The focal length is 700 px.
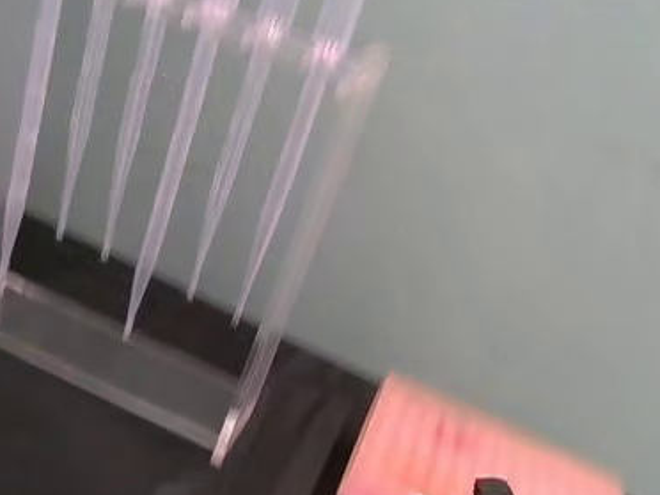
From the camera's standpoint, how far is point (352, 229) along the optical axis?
72.9cm

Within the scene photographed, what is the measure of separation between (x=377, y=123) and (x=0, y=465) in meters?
0.492

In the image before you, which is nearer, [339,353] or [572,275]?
[572,275]

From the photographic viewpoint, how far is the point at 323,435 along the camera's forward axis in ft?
1.189

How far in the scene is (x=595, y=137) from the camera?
0.646 metres

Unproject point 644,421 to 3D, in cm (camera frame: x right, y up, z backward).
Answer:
(33.6, -18.7, -76.4)

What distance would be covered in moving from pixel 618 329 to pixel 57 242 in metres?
0.550

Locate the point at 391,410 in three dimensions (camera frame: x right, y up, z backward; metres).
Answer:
(0.027, -0.074, -0.317)

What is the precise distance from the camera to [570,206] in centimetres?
67.5

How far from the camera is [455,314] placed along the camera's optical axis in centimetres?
74.3

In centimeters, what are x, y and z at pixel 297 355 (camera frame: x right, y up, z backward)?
(-1.9, -6.3, -40.5)

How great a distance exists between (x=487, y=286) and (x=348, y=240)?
148 millimetres

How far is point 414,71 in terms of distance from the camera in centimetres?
66.1

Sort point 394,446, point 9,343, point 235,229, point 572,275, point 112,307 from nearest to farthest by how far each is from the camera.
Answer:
point 394,446
point 9,343
point 112,307
point 572,275
point 235,229

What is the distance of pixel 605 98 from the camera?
63.1 centimetres

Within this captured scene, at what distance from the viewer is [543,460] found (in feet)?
1.082

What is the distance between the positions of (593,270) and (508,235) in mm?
89

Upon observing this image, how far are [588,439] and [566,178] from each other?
1.020ft

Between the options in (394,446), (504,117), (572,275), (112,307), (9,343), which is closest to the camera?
(394,446)

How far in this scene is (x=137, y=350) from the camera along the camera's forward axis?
0.369 m

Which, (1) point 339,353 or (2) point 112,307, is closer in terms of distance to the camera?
(2) point 112,307

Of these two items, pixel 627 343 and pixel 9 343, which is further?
pixel 627 343

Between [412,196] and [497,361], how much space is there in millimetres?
205
